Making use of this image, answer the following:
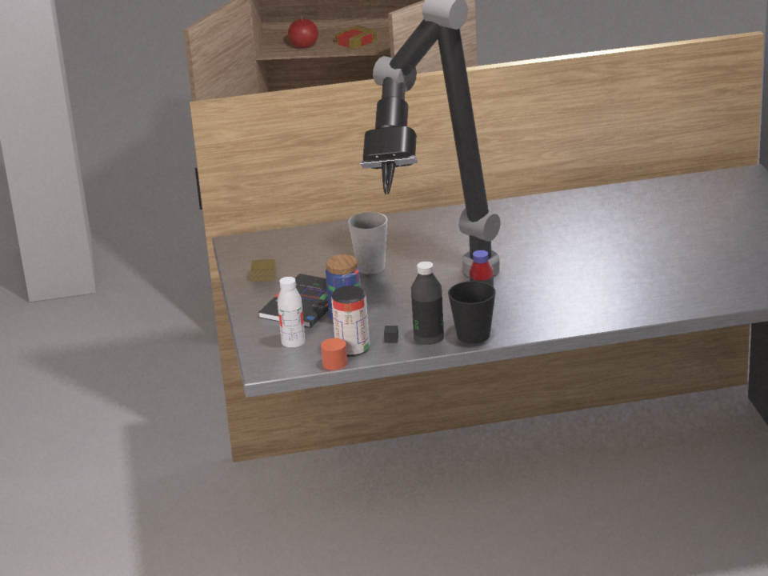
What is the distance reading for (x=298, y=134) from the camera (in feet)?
12.560

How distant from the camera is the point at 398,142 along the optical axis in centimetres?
330.5

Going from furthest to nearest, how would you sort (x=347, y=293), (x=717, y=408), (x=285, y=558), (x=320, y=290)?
(x=717, y=408) > (x=285, y=558) > (x=320, y=290) > (x=347, y=293)

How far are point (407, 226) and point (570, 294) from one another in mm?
472

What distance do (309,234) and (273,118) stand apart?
0.862 ft

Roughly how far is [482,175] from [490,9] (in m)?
3.522

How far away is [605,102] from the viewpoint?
3928mm

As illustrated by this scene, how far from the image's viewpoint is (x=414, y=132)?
131.04 inches

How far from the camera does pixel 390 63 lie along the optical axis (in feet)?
11.123

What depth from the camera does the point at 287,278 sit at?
3.353m

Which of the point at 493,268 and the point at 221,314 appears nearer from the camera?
the point at 493,268

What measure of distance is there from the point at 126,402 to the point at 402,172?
104.4cm

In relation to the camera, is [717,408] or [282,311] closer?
[282,311]

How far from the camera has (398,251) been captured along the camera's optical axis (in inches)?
146.36

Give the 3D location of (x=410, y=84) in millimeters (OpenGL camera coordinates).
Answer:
(52, 398, -3410)

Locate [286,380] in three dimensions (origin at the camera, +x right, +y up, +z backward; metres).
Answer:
(-0.183, -0.174, -3.289)

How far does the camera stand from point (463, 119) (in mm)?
3395
